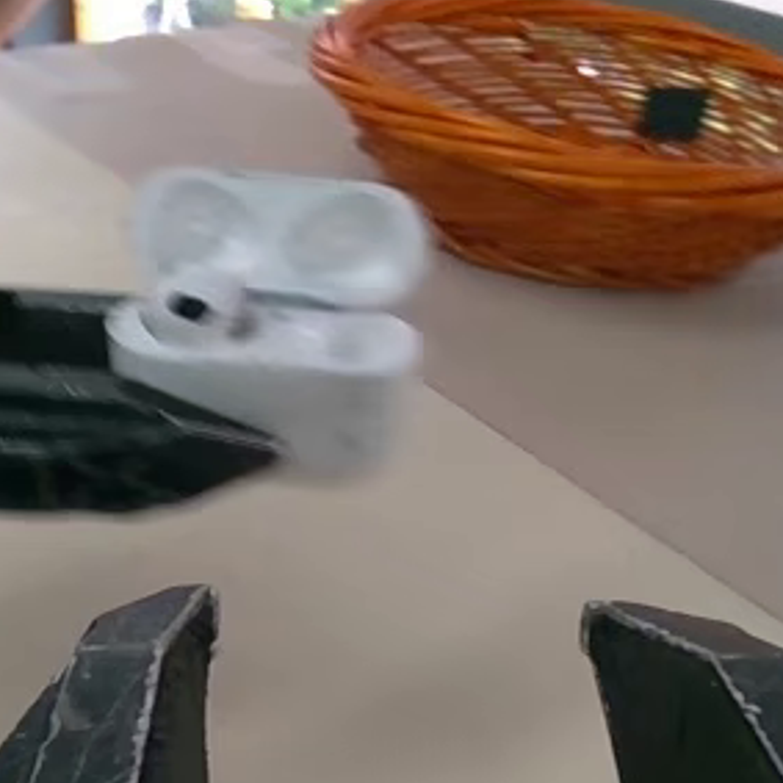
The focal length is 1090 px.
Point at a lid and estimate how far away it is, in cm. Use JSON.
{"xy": [308, 239], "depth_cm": 19.0}
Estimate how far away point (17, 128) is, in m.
0.564
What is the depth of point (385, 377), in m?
0.179
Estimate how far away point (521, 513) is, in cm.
33.9
